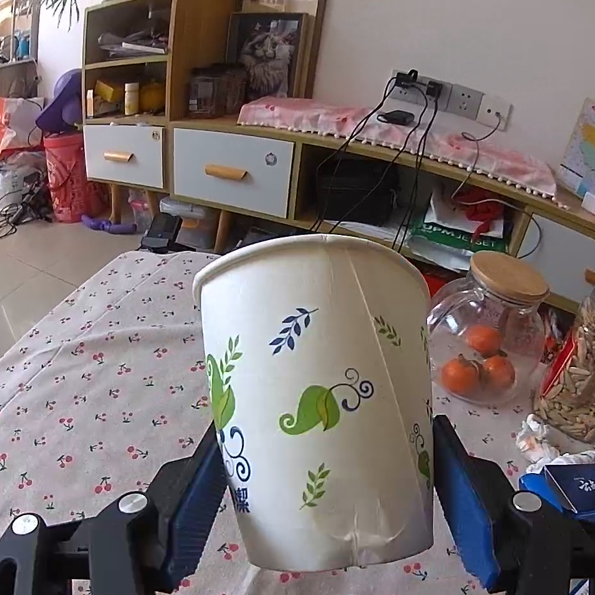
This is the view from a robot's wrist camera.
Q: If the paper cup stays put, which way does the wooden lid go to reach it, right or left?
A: Left
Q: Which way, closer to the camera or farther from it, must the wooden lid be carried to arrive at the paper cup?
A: Closer
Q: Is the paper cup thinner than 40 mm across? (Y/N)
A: N
